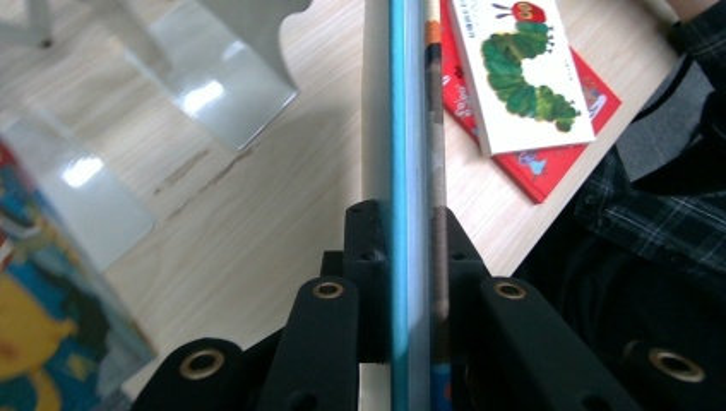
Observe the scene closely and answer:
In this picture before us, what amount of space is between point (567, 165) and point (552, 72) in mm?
100

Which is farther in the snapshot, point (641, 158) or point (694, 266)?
point (641, 158)

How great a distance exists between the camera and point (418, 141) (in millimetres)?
74

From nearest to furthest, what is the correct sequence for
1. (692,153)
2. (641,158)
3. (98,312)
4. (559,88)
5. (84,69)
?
(98,312) → (84,69) → (559,88) → (692,153) → (641,158)

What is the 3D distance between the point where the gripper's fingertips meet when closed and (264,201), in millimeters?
238

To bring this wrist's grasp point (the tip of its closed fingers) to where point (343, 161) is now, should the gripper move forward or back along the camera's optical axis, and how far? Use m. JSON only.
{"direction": "forward", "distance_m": 0.239}

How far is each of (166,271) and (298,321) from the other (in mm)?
282

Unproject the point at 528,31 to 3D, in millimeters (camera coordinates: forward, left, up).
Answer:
(398, -181, 187)

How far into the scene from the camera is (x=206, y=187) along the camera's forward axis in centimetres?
32.1

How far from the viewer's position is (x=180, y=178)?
0.32m

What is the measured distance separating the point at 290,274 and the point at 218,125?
148mm

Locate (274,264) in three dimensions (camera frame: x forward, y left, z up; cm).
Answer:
(32.3, 7.5, -5.2)

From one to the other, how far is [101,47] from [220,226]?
18.8cm

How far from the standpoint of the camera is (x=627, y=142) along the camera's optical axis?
4.363 ft

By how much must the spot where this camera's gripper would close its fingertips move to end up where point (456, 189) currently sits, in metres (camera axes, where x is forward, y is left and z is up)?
(0.261, -0.085, 0.022)

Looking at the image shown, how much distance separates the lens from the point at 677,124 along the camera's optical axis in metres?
1.40

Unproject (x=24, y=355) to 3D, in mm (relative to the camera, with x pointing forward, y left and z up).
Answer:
(191, 174, -78)

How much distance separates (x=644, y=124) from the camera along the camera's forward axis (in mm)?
1358

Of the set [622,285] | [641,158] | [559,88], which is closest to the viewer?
[559,88]

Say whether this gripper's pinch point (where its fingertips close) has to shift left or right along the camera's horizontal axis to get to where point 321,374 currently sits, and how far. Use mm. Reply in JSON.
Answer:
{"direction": "left", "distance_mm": 16}

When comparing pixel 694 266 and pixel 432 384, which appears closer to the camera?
pixel 432 384

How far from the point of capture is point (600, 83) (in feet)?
1.40

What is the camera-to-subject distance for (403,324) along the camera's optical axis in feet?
0.23

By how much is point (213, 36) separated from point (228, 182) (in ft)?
0.46

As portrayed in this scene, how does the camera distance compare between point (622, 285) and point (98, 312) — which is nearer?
point (98, 312)

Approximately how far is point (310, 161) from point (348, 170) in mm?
36

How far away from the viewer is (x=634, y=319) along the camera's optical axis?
1.362 ft
